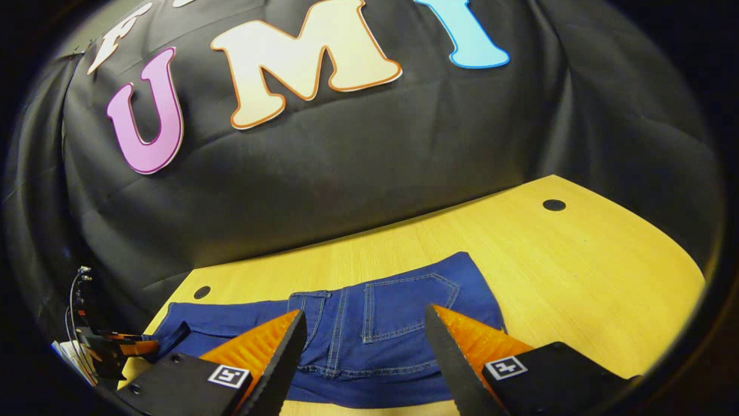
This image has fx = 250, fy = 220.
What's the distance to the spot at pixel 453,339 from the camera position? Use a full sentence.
The spot at pixel 453,339 has a depth from the camera of 101mm.
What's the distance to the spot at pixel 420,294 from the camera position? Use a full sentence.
The spot at pixel 420,294 has a depth from the camera of 294mm.
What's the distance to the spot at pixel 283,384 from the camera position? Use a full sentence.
The spot at pixel 283,384 has a depth from the camera of 79mm.
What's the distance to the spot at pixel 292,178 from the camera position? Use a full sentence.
The spot at pixel 292,178 has a depth from the camera of 481mm.
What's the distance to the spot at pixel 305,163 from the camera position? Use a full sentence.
The spot at pixel 305,163 has a depth from the camera of 470mm.
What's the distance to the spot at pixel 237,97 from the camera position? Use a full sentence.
The spot at pixel 237,97 has a depth from the camera of 388mm.
